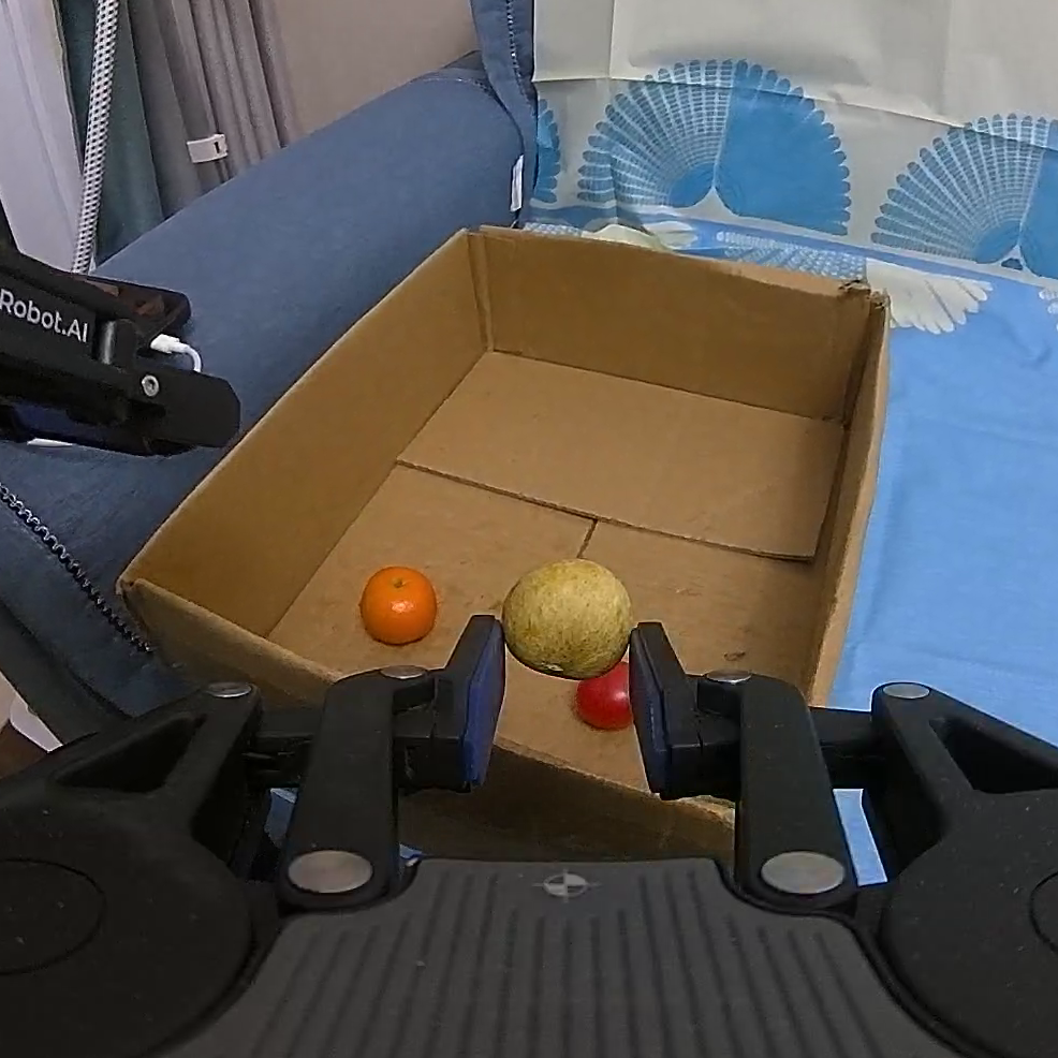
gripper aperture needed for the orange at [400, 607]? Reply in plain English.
1.5 in, roughly.
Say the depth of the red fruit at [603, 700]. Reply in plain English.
13.4 in, roughly.
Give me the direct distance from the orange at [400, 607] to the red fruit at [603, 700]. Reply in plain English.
It comes to 4.3 in.
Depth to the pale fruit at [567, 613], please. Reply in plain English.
About 5.3 in.
